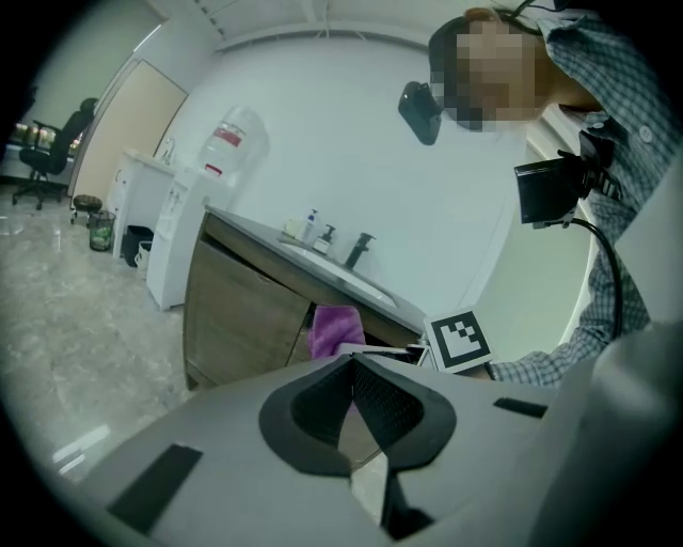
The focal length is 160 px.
sensor-to-spot at pixel (380,381) distance (centimetres) = 7.4
sensor-to-spot at pixel (470,247) distance (centimetres) = 72.7
sensor-to-spot at pixel (210,223) distance (centimetres) = 35.4
sensor-to-spot at pixel (478,234) distance (centimetres) = 71.6
